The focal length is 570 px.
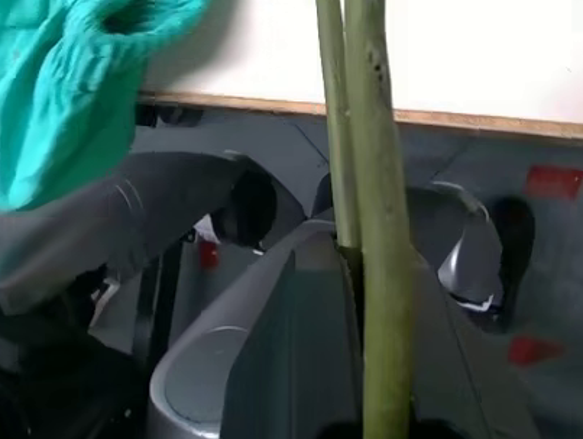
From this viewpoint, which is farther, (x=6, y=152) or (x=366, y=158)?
(x=6, y=152)

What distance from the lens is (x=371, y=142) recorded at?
0.062 m

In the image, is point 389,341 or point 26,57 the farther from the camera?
point 26,57

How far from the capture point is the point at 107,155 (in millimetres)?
180

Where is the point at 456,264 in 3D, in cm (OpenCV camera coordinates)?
(14.2, 3.8, 49.5)

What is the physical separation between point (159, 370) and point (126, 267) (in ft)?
0.675

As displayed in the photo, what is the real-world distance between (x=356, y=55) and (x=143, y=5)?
0.101 metres

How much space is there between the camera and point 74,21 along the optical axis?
140 millimetres

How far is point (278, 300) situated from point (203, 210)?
20.50 inches

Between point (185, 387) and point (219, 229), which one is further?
point (219, 229)

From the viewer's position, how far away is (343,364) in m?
0.063

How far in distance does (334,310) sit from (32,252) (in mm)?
388

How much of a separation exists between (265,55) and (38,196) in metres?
0.088

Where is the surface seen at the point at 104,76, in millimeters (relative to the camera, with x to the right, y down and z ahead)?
(-47, -36, 143)

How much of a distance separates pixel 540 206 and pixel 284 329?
31.58 inches

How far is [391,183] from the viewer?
63 millimetres

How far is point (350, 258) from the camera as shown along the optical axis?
8.0 cm

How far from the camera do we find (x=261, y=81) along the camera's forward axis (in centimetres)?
14.8

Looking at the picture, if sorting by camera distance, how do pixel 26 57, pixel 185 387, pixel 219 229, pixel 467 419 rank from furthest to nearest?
pixel 219 229 → pixel 185 387 → pixel 26 57 → pixel 467 419

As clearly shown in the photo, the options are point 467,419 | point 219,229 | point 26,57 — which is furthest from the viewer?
point 219,229

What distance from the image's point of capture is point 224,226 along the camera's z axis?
25.71 inches

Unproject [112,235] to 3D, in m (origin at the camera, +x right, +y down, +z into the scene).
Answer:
(-0.145, 0.013, 0.464)

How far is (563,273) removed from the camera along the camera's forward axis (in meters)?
0.782
